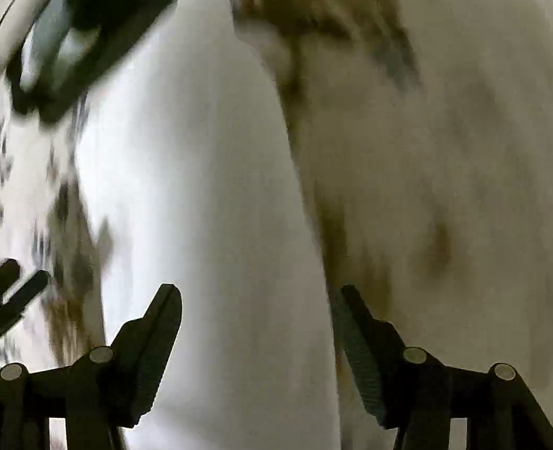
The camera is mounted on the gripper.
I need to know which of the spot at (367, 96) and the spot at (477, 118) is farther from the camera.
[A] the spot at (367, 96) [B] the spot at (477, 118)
[A] the spot at (367, 96)
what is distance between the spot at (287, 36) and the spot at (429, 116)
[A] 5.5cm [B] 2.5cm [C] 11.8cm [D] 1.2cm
[C] 11.8cm
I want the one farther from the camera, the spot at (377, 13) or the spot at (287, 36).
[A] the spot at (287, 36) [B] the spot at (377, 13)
[A] the spot at (287, 36)
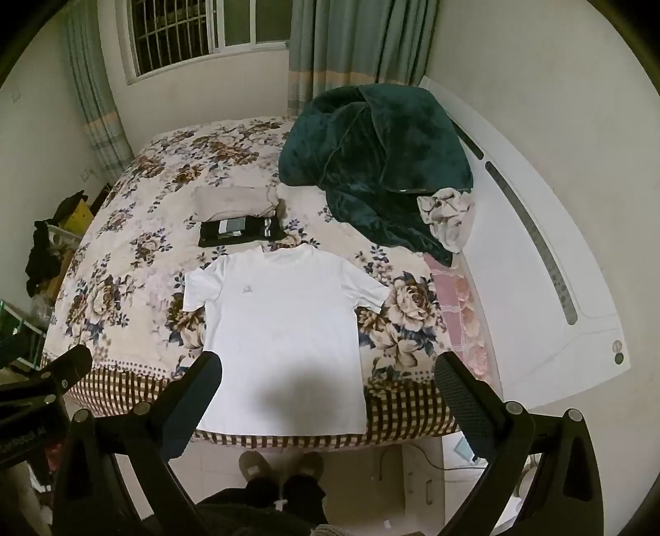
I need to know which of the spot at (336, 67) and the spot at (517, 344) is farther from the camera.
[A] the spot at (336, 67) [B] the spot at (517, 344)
[A] the spot at (336, 67)
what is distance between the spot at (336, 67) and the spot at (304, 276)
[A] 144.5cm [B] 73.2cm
[A] 144.5cm
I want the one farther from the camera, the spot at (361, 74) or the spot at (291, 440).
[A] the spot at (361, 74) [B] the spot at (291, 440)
[A] the spot at (361, 74)
